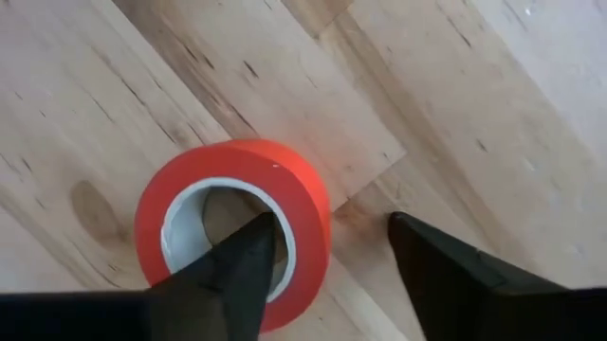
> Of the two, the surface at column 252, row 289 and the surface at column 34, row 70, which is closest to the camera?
The surface at column 252, row 289
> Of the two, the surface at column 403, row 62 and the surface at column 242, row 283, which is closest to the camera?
The surface at column 242, row 283
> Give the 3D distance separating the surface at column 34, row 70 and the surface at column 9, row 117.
2.2cm
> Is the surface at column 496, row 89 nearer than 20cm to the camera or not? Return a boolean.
True
